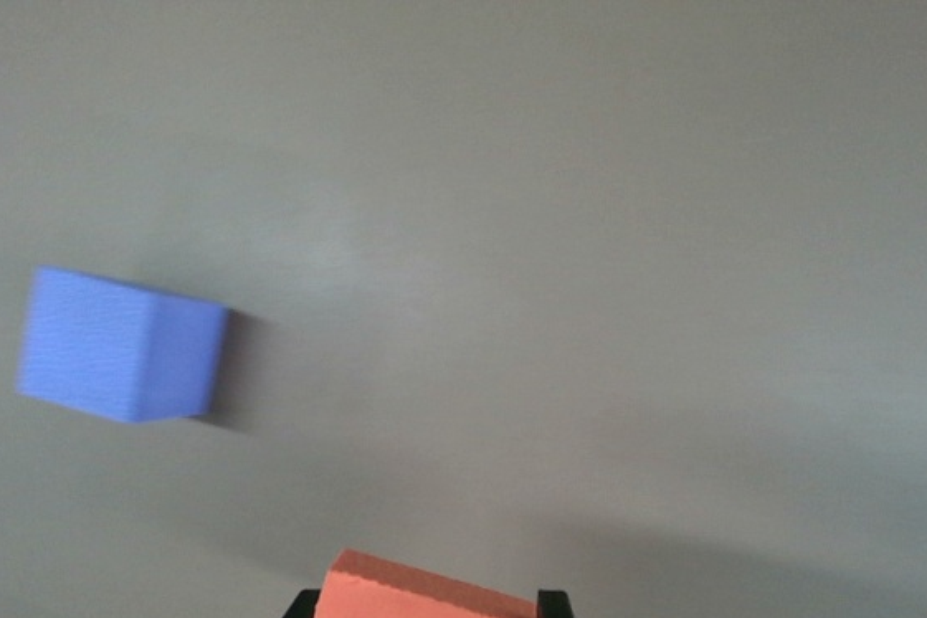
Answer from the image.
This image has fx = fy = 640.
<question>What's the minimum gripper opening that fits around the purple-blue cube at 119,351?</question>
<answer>0.061 meters</answer>
